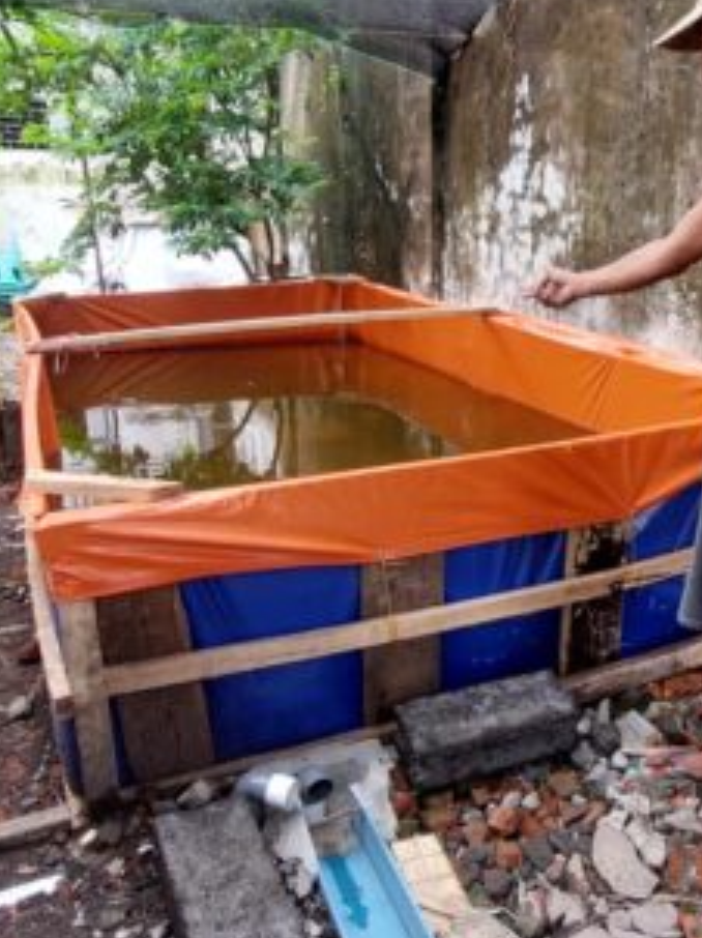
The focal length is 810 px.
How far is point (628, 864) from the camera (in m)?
1.778
